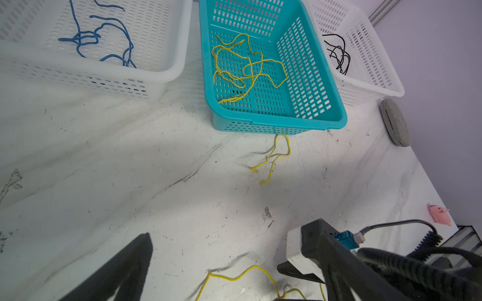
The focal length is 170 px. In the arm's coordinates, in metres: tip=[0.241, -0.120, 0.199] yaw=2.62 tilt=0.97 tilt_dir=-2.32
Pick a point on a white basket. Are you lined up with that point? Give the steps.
White basket: pixel (36, 22)
Where the gripper would land if lowered vertically: (195, 242)
Error right in the picture ≈ -0.284 m
Error up in the picture ≈ 0.294 m
Picture right, in the arm's axes = (cos(yaw), sin(yaw)) = (cos(2.62), sin(2.62)) = (-0.867, 0.498)
Picture up, in the arm's axes = (-sin(yaw), cos(yaw)) = (-0.498, -0.867)
Move = error right * picture right + error up * picture up = -0.284 * (-0.867, 0.498) + 0.294 * (-0.498, -0.867) = (0.100, -0.396) m
New position = tip + move = (0.241, -0.120) + (0.100, -0.396) = (0.341, -0.516) m
Length of the move = sqrt(0.100^2 + (-0.396)^2) = 0.408 m
Lined up (within 0.02 m)? 0.408 >= 0.02, so no
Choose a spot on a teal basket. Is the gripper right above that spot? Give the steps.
Teal basket: pixel (293, 109)
Where the gripper would land if lowered vertically: (195, 242)
Error right in the picture ≈ 0.201 m
Error up in the picture ≈ 0.263 m
Picture right, in the arm's axes = (cos(yaw), sin(yaw)) = (cos(2.62), sin(2.62)) = (-0.867, 0.498)
Picture up, in the arm's axes = (-sin(yaw), cos(yaw)) = (-0.498, -0.867)
Move = error right * picture right + error up * picture up = 0.201 * (-0.867, 0.498) + 0.263 * (-0.498, -0.867) = (-0.305, -0.128) m
New position = tip + move = (0.241, -0.120) + (-0.305, -0.128) = (-0.064, -0.248) m
Length of the move = sqrt((-0.305)^2 + (-0.128)^2) = 0.331 m
Lined up (within 0.02 m)? 0.331 >= 0.02, so no
